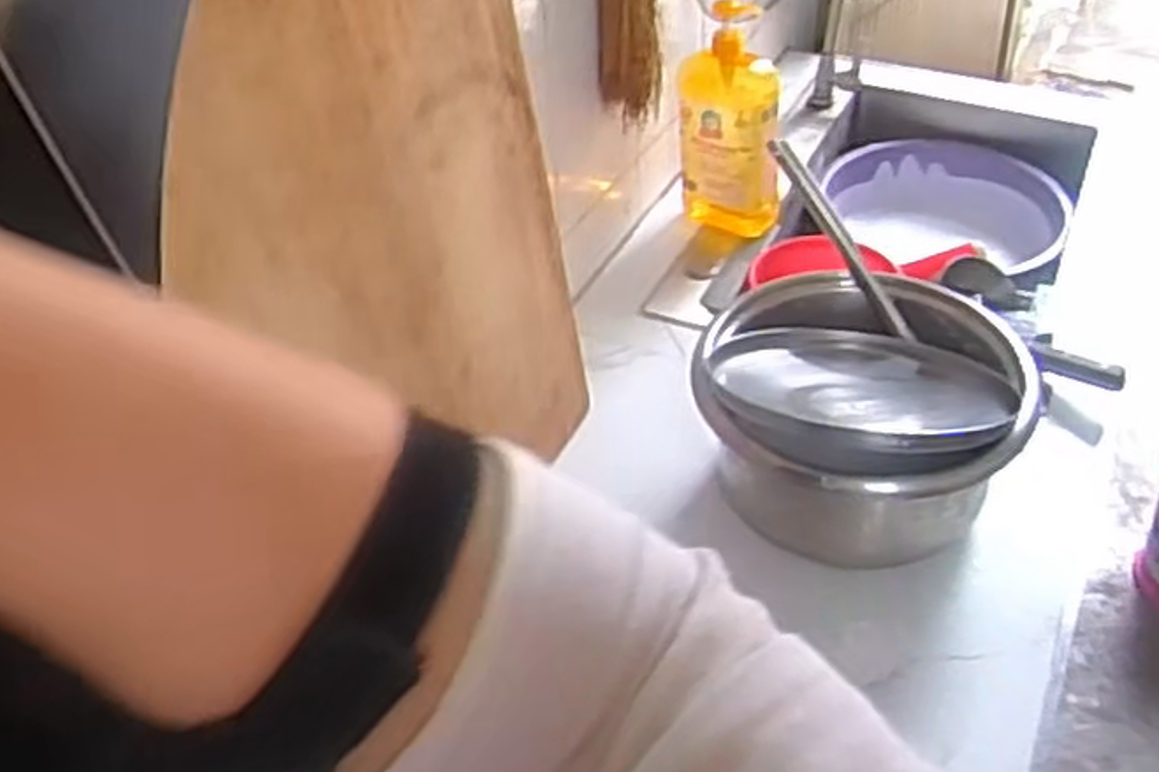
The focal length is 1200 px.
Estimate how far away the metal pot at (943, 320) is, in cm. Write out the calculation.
Edge pixels: (692, 397), (1043, 397)
Real size ≈ 32.5 cm
Apparent size = 1043 − 692 = 351 px
Depth = focal length × real size ÷ apparent size = 1200 × 32.5 ÷ 351 = 111.1 cm
